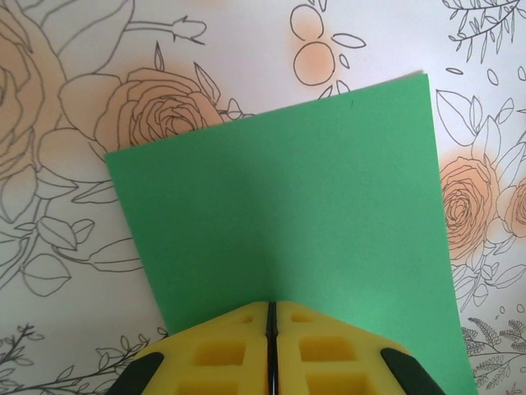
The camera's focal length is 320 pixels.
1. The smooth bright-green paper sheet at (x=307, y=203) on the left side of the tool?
Nope
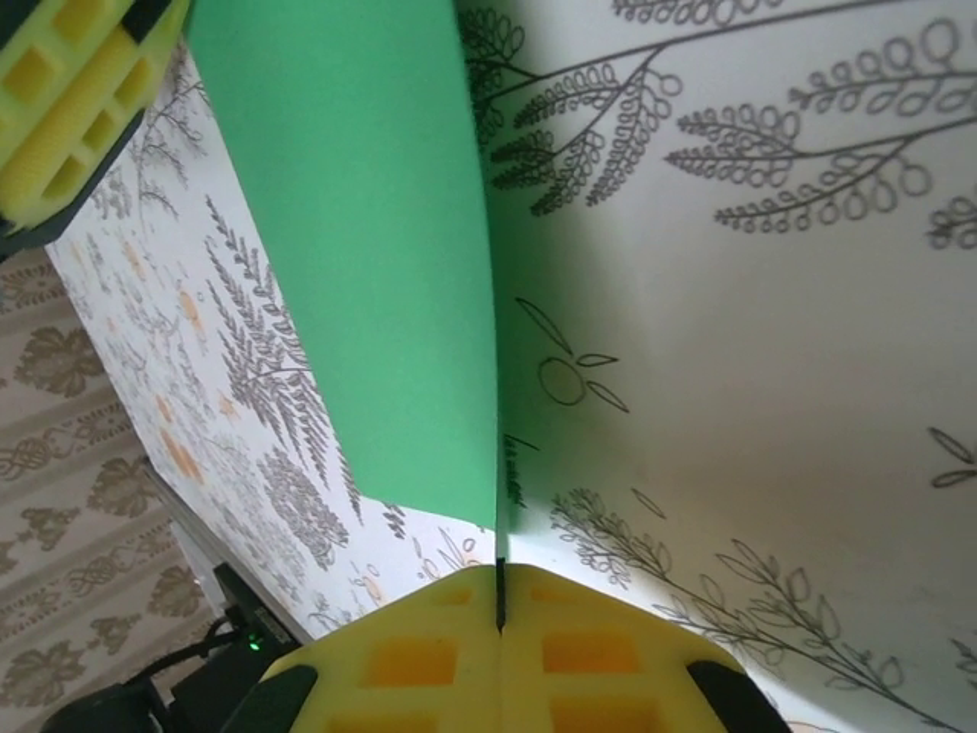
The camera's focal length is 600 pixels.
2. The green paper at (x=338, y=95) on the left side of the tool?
Yep
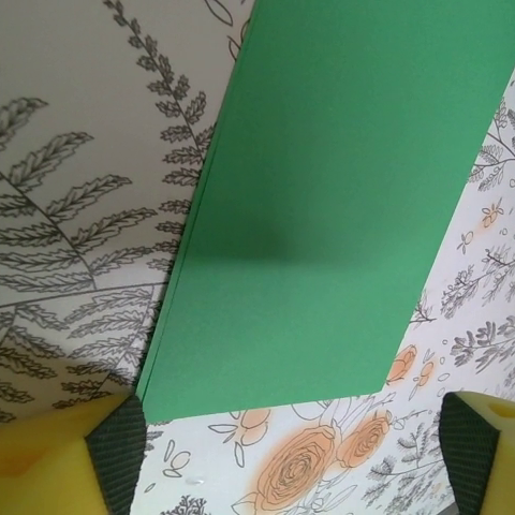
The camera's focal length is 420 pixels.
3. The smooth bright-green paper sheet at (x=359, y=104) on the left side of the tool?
Nope
